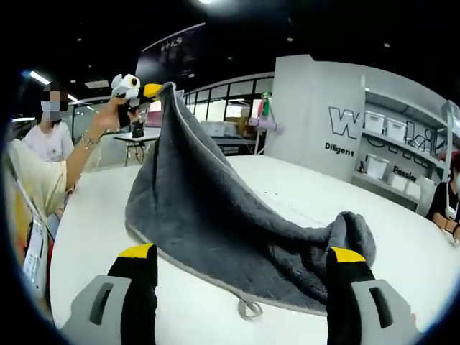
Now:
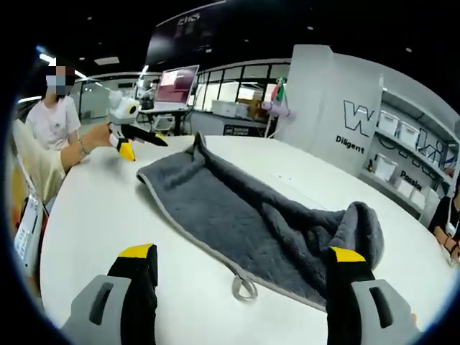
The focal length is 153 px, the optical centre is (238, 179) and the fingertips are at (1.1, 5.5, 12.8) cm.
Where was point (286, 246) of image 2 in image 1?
[281, 267]
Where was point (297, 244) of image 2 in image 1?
[292, 263]
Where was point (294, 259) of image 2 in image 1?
[291, 278]
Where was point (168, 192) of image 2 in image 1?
[162, 226]
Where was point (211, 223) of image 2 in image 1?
[208, 254]
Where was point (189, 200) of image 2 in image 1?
[183, 234]
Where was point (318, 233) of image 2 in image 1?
[310, 249]
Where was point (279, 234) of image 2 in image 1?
[273, 256]
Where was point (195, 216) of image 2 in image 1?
[190, 249]
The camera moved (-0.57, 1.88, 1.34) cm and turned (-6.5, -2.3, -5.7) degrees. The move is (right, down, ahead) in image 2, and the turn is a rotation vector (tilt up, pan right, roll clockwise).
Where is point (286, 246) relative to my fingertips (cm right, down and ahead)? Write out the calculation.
Same point in image 1: (281, 267)
Lens distortion: too large to triangulate
Depth ≈ 19.0 cm
Right of the camera ≈ 6.7 cm
Down from the camera ≈ 9.3 cm
From the fingertips = (right, down, depth) - fingertips = (6.7, 9.3, 19.0) - (1.1, 5.5, 12.8) = (5.6, 3.8, 6.2) cm
If I closed now, would that point be between the fingertips? no
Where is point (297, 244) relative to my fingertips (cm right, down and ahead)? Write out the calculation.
Same point in image 1: (292, 263)
Lens distortion: too large to triangulate
Depth ≈ 18.3 cm
Right of the camera ≈ 8.1 cm
Down from the camera ≈ 8.8 cm
From the fingertips = (right, down, depth) - fingertips = (8.1, 8.8, 18.3) - (1.1, 5.5, 12.8) = (7.0, 3.3, 5.5) cm
If I closed now, would that point be between the fingertips? no
